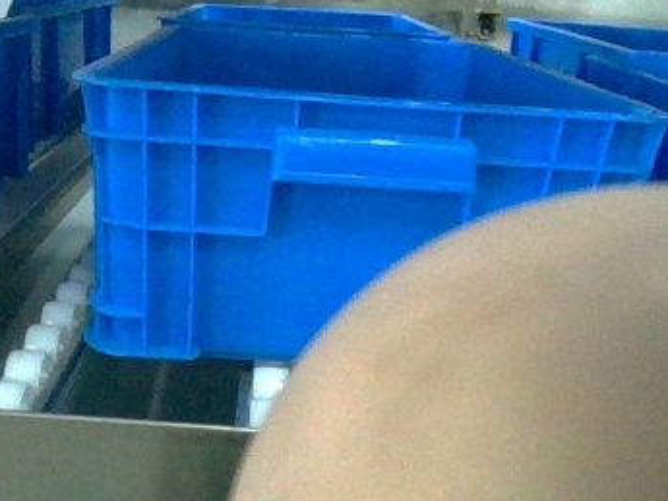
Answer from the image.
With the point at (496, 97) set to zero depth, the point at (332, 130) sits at -0.32m.
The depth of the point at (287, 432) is 0.09m.
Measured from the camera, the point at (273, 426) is 0.09m away.
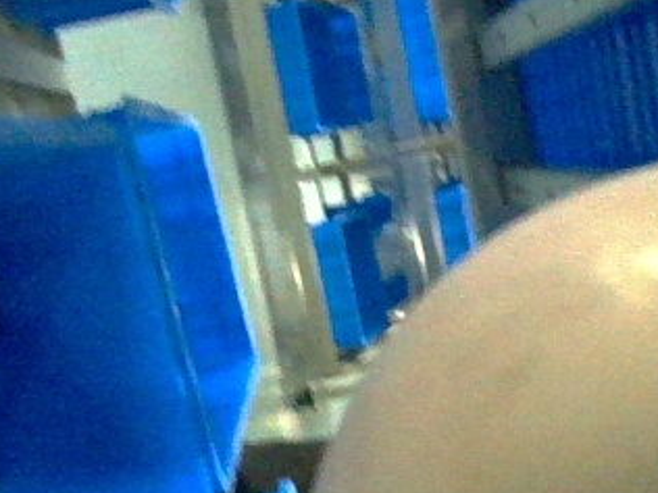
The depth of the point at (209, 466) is 0.61m.
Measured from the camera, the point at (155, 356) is 0.60m away.
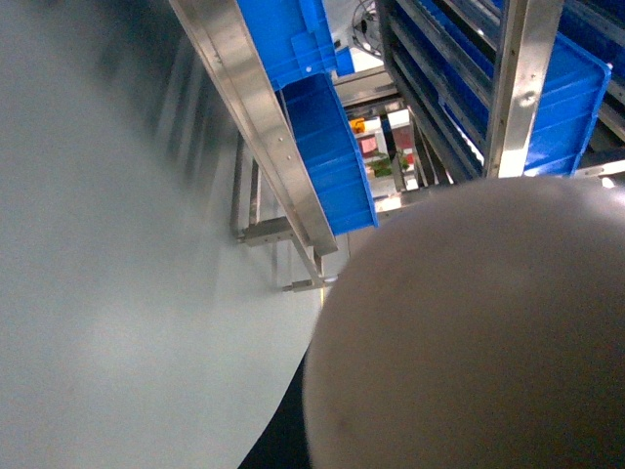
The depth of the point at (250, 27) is 0.74m.
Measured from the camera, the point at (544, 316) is 0.06m away.
